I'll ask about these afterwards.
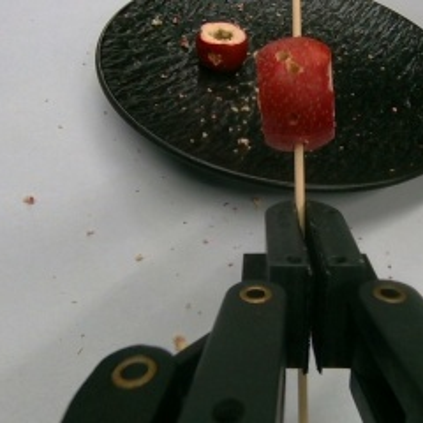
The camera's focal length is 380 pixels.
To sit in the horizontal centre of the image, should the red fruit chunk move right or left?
left
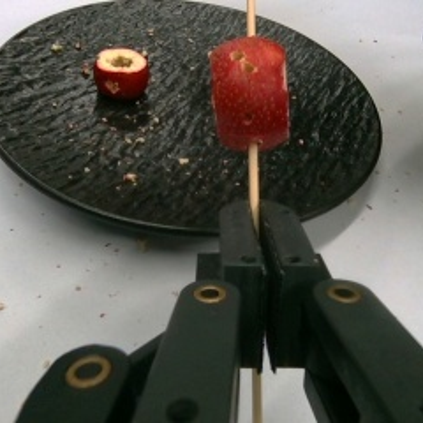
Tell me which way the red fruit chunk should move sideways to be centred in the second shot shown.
right
